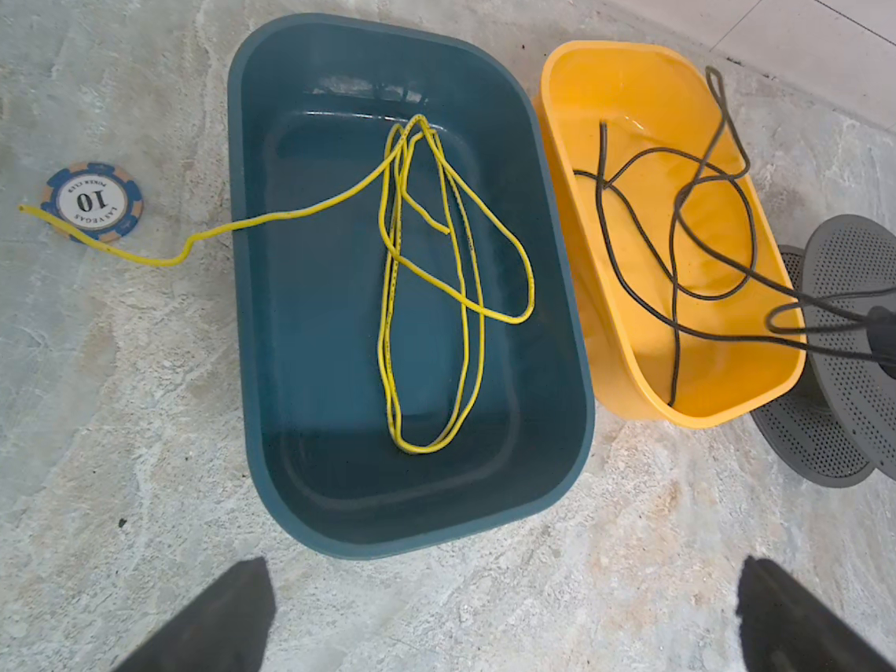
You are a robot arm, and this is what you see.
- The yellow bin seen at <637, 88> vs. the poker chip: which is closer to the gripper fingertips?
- the poker chip
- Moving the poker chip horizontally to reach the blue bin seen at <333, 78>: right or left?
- right
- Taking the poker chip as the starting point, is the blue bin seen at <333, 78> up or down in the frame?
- up
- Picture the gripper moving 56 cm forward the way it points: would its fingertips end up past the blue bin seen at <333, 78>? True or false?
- true
